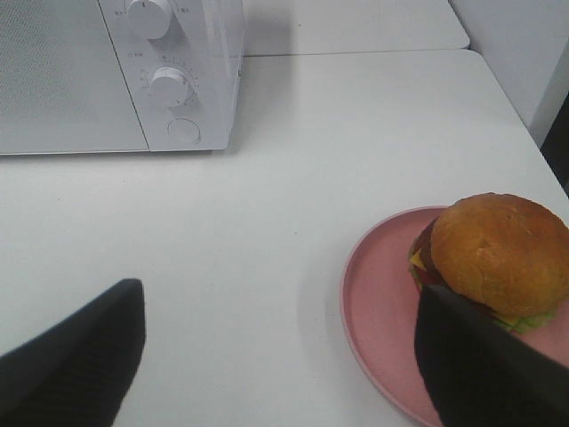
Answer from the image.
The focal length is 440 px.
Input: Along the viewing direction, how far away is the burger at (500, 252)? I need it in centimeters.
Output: The depth is 30.8cm.
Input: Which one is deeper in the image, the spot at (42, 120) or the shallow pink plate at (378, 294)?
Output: The spot at (42, 120) is the farther one.
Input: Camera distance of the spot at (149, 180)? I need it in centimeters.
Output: I'd estimate 51.4cm.
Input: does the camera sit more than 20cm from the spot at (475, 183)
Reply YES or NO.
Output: YES
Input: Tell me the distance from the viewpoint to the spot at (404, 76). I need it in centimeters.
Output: Roughly 64.0cm from the viewpoint.
